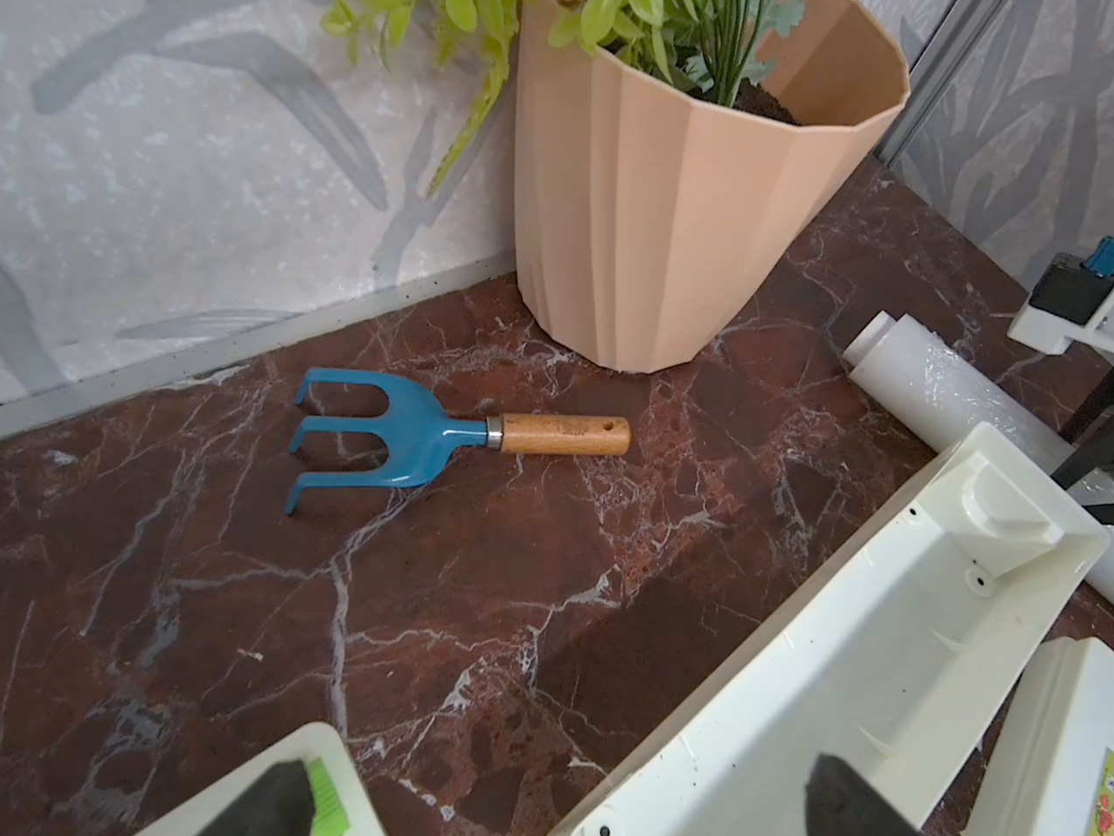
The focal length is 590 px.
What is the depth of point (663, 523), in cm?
35.4
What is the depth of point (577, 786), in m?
0.27
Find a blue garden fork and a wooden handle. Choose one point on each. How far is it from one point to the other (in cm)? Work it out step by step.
Blue garden fork: pixel (416, 427), depth ≈ 32.7 cm
Wooden handle: pixel (532, 434), depth ≈ 34.0 cm
Difference in the image plane ≈ 6.5 cm
Depth difference = 34.0 − 32.7 = 1.3 cm
Distance = √(difference in the image plane² + depth difference²) = √(6.5² + 1.3²) = 6.6 cm
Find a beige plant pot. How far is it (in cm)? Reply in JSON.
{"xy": [671, 191], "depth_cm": 27.0}
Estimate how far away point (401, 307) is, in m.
0.40
